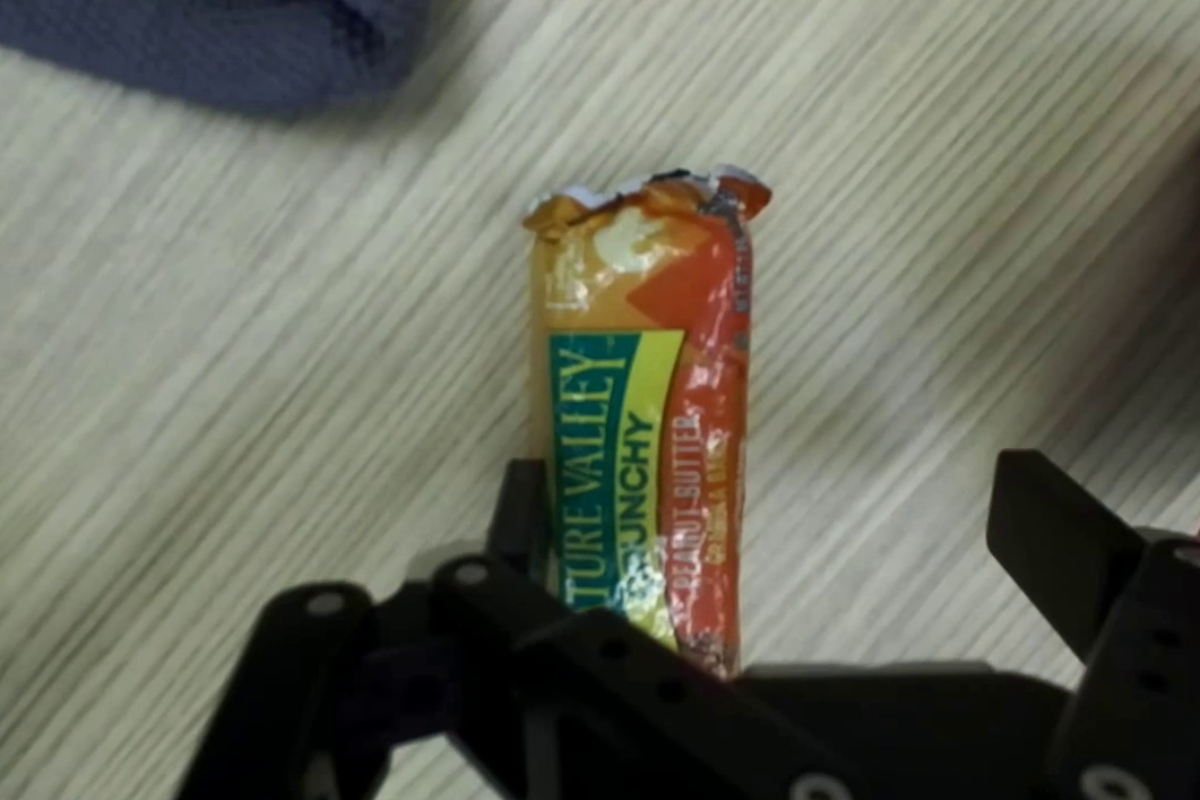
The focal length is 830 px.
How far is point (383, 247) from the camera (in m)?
0.168
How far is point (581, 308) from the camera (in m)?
0.148
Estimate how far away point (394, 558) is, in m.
0.179
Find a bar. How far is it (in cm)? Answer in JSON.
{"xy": [640, 426], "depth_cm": 15.2}
